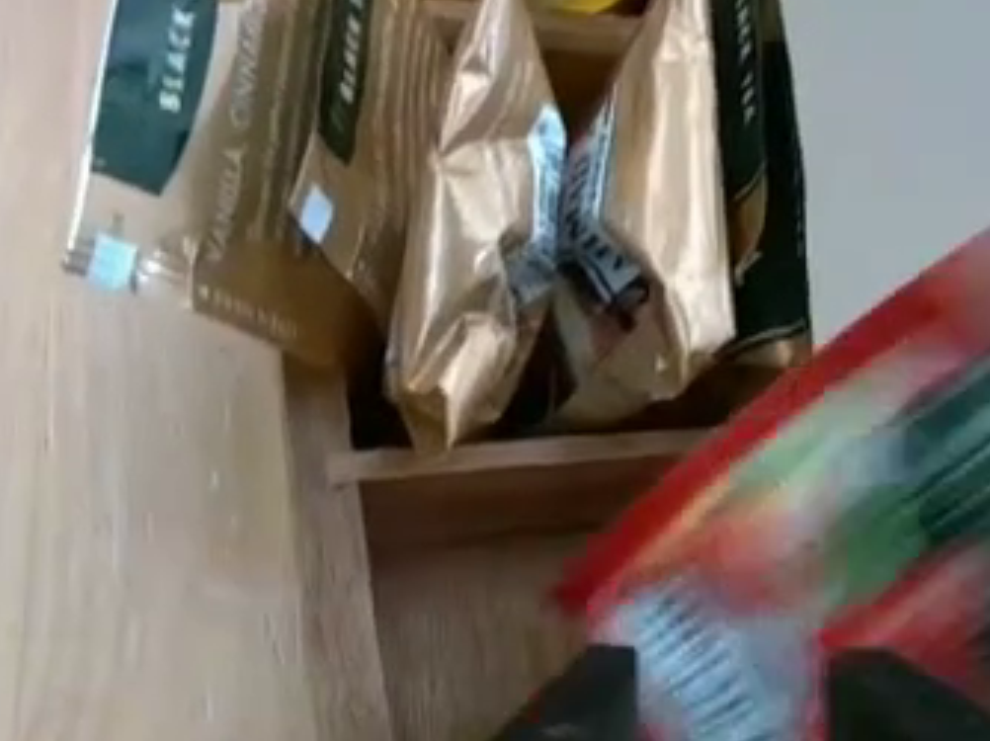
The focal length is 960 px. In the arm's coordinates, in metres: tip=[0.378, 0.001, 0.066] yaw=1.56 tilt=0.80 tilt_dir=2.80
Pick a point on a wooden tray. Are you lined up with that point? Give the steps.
Wooden tray: at (487, 484)
Spot straight below the gripper: (695, 684)
Gap right in the image ≈ -0.024 m
Gap up in the image ≈ 0.032 m
Image right, in the arm's axes = (cos(yaw), sin(yaw)) = (cos(1.56), sin(1.56)) = (0.011, 1.000)
Image up, in the arm's axes = (-sin(yaw), cos(yaw)) = (-1.000, 0.011)
Move = gap right * image right + gap up * image up = -0.024 * (0.011, 1.000) + 0.032 * (-1.000, 0.011) = (-0.032, -0.024) m
New position = tip + move = (0.378, 0.001) + (-0.032, -0.024) = (0.346, -0.023) m
Length of the move = sqrt((-0.032)^2 + (-0.024)^2) = 0.040 m
Lined up (within 0.02 m)? 0.040 >= 0.02, so no
